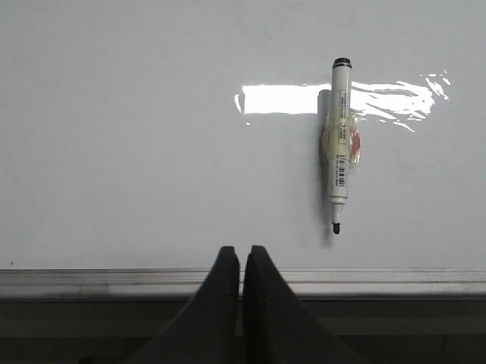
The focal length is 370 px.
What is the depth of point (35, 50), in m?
0.32
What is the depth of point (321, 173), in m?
0.30
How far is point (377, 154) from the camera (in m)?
0.31
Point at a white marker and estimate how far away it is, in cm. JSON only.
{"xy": [339, 113], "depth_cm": 29.2}
